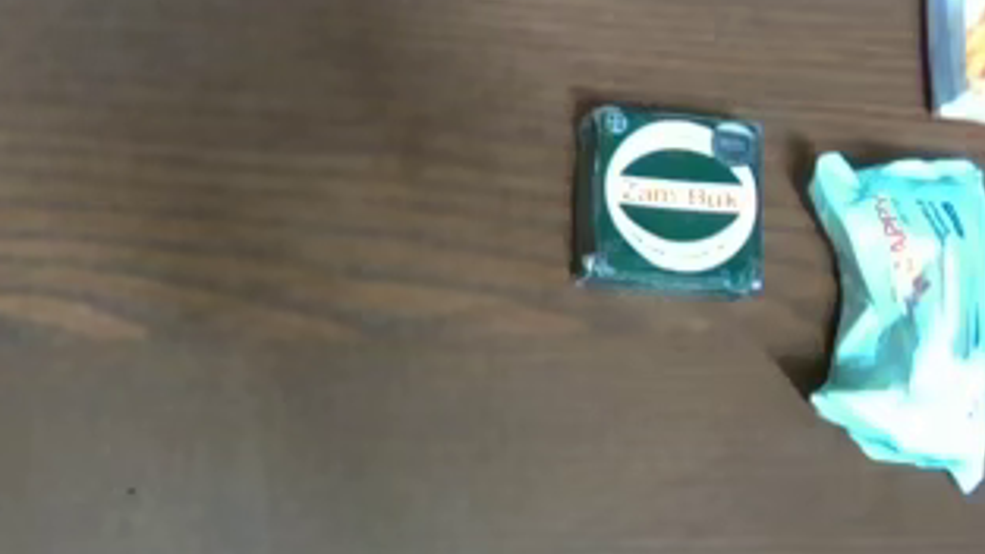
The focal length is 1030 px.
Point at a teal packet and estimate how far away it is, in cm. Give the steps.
Position in the image: (904, 212)
Edges: (898, 161), (903, 463)
Apparent span = √((903 − 898)² + (463 − 161)²) = 302 px
True span ≈ 11.2 cm
Depth = focal length × true span / apparent span = 1030 × 11.2 / 302 = 38.2 cm
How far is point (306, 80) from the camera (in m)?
0.38
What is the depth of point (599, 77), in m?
0.40
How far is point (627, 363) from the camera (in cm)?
37.9
